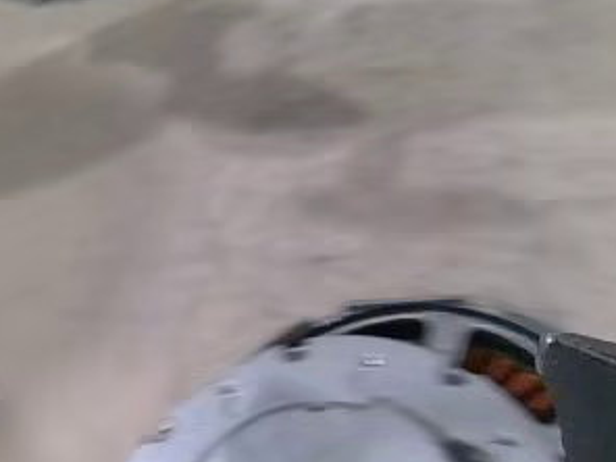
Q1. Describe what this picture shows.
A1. A round grey metal part with dark openings, one showing copper-coloured material, sits at the bottom of the view in front of a blurry, pale, patchy surface.

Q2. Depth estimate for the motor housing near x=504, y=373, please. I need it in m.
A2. 0.166

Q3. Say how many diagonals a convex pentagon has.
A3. A convex pentagon has five diagonals.

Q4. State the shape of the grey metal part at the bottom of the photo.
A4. Round, like a disc

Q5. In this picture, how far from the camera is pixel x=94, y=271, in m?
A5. 0.244

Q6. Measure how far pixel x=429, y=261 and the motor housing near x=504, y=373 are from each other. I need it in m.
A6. 0.066

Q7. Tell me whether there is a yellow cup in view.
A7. No, there isn't.

